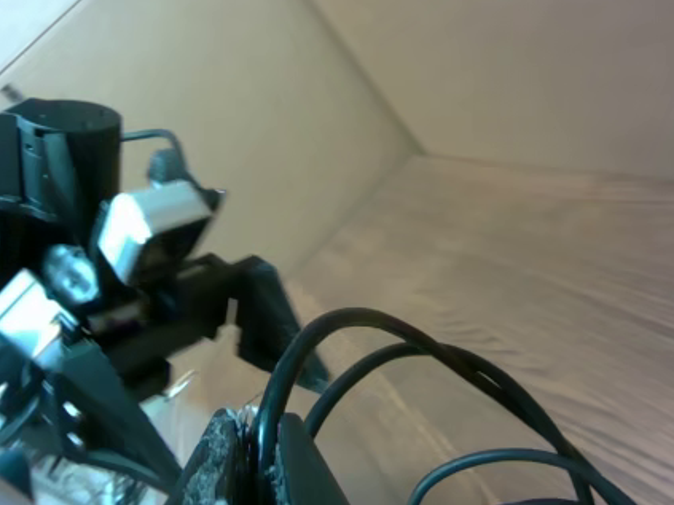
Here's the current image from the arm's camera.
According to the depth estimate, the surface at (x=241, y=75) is 105.4cm from the camera.
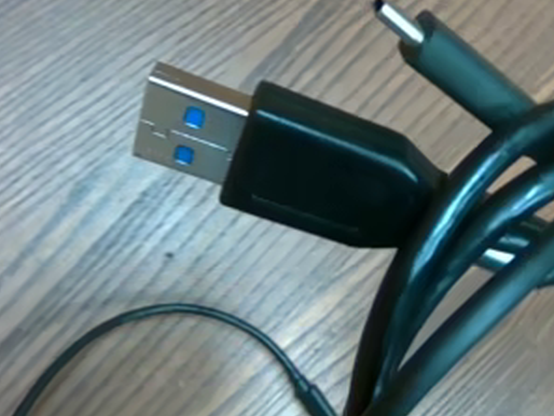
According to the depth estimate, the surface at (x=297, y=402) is 30.9cm from the camera.
